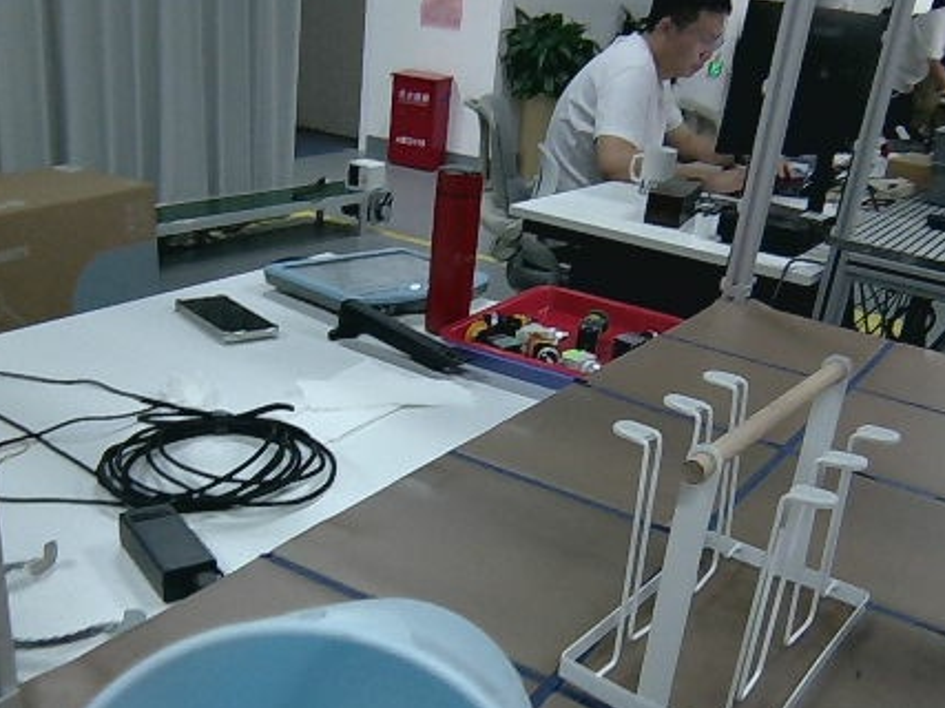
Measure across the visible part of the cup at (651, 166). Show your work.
Actual size ≈ 12.6 cm
Endpoints: (631, 179), (676, 151)
Size in the image = √((676 - 631)² + (179 - 151)²) = 53 px
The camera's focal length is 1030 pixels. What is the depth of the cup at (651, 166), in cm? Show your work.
Distance from the camera = focal length · actual size / size in the image = 1030 · 12.6 / 53 = 244.9 cm
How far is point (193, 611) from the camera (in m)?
0.669
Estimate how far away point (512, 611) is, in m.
0.710
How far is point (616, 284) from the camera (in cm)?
223.5
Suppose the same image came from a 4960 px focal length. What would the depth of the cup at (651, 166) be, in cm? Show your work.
Distance from the camera = focal length · actual size / size in the image = 4960 · 12.6 / 53 = 1179.2 cm
